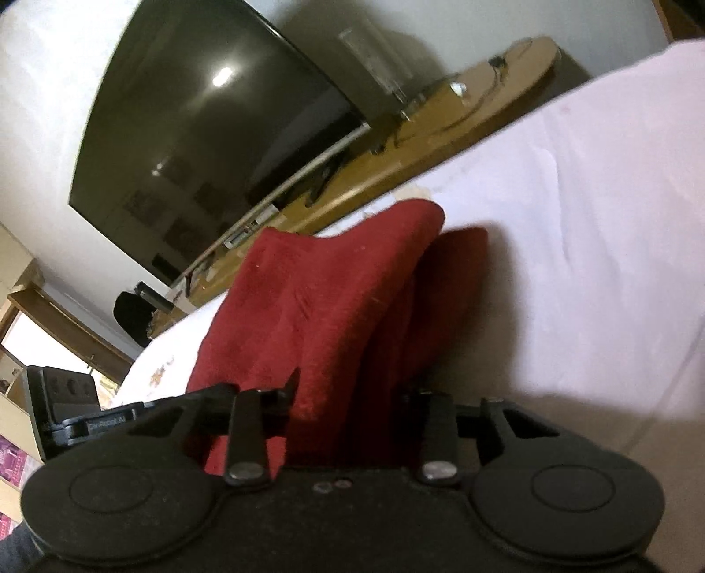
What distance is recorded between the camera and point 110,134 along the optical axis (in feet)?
2.410

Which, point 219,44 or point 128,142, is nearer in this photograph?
point 219,44

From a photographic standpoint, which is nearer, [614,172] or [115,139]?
[614,172]

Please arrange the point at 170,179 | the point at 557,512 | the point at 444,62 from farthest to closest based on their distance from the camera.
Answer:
the point at 170,179, the point at 444,62, the point at 557,512

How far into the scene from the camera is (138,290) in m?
1.244

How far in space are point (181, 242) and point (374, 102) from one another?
85.2 centimetres

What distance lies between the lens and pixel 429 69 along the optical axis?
29.36 inches

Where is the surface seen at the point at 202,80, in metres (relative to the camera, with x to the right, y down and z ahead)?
(-0.367, -0.551, 0.618)

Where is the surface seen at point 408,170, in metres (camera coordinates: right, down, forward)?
(0.113, -0.253, 0.589)

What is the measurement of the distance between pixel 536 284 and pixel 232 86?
2.610 ft

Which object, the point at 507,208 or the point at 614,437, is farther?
the point at 507,208

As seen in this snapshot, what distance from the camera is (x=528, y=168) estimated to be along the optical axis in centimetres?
22.2

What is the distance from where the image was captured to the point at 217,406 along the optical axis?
9.1 cm

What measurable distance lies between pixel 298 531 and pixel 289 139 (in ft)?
2.775

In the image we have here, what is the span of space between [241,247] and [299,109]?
21.32 inches

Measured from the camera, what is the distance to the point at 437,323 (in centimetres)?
14.5

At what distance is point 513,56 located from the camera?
1.866ft

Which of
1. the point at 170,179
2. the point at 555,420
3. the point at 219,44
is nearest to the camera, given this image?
the point at 555,420

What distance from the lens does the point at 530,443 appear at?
0.062 m

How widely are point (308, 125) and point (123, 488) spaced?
0.813 metres

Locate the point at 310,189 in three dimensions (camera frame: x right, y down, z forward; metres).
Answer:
(-0.109, -0.314, 0.873)

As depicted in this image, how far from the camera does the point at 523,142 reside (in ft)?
0.794

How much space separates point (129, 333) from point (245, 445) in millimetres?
2632
